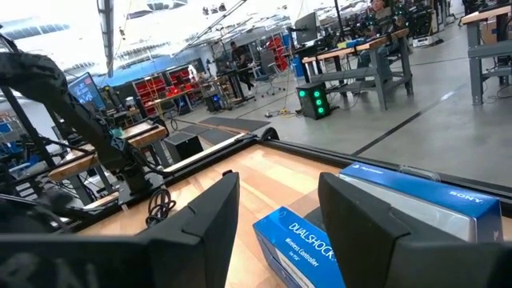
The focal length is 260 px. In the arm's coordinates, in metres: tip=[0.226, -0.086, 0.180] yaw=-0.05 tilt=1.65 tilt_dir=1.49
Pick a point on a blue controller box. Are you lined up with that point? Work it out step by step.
Blue controller box: at (321, 248)
Spot straight below the gripper: below the image
Gap right in the image ≈ 0.010 m
Gap up in the image ≈ 0.114 m
Image right, in the arm's axes = (cos(yaw), sin(yaw)) = (cos(-0.05), sin(-0.05)) = (0.999, -0.050)
Image up, in the arm's axes = (-sin(yaw), cos(yaw)) = (0.050, 0.999)
Move = gap right × image right + gap up × image up = 0.010 × (0.999, -0.050) + 0.114 × (0.050, 0.999) = (0.016, 0.113) m
Goal = tip + move = (0.226, -0.086) + (0.016, 0.113) = (0.242, 0.027) m
Length of the move = √(0.016² + 0.113²) = 0.114 m
Lined up (within 0.02 m)? 0.114 ≥ 0.02, so no
